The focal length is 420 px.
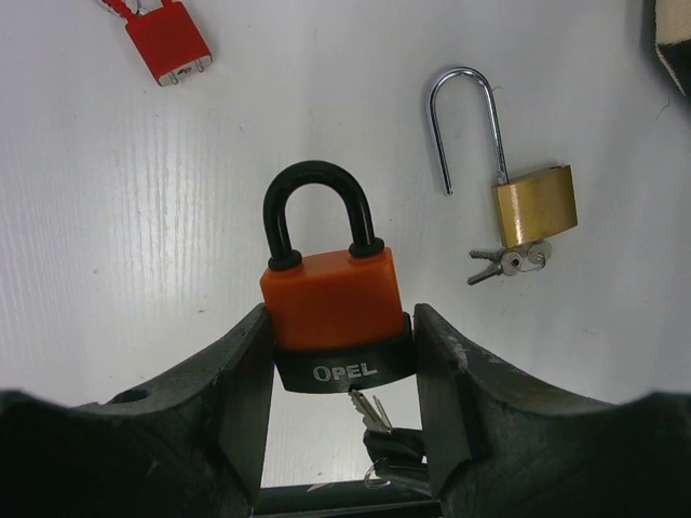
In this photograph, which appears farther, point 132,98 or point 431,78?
point 431,78

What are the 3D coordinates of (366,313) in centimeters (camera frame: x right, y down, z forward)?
(0.4, 1.6, 12.4)

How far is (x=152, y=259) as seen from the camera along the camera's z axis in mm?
266

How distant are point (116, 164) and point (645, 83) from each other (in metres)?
0.360

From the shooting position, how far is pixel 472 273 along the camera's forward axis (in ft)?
1.019

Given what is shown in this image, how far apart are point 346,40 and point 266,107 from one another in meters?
0.063

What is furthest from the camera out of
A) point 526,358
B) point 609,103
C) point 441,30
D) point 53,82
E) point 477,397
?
point 526,358

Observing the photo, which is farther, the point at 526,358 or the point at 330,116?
the point at 526,358

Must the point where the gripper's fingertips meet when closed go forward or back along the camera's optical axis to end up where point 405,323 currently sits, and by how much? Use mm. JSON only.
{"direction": "back", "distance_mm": 19}

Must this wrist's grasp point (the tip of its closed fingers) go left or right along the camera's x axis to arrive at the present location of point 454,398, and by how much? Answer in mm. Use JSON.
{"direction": "right", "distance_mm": 24}

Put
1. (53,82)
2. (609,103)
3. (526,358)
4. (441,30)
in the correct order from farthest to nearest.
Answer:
1. (526,358)
2. (609,103)
3. (441,30)
4. (53,82)

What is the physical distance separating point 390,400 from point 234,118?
0.759ft

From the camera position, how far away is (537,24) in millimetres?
273

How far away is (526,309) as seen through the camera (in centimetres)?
32.7

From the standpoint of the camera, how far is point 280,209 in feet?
0.405

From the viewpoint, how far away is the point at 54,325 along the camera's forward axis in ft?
0.871

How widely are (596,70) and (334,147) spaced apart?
0.626ft

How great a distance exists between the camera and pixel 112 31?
0.231 meters

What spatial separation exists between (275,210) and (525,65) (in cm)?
23.7

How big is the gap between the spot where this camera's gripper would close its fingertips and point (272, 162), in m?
0.148

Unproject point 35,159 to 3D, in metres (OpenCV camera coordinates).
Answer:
(-0.183, -0.057, 0.240)

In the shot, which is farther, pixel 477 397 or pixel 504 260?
pixel 504 260

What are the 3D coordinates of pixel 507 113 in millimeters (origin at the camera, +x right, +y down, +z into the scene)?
(106, -98, 285)

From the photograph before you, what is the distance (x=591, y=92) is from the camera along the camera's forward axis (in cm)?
29.1

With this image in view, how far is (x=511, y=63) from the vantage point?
0.276m

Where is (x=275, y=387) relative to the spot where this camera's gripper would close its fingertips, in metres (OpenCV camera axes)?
(-0.053, 0.075, 0.156)

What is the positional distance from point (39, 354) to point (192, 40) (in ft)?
0.715
